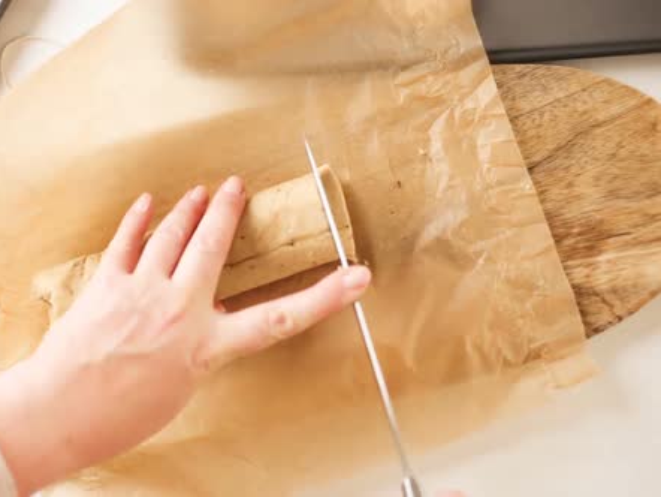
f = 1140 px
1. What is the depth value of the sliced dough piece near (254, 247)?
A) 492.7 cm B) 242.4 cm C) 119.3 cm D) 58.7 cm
D)
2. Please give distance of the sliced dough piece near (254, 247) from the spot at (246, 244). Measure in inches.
0.2 in.
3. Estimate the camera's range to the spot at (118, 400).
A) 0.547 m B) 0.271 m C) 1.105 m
A)
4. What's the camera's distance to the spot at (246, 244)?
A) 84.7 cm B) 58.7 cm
B)
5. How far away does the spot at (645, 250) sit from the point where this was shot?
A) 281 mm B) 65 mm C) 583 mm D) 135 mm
C)
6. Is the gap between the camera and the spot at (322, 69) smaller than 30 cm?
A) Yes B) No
B)
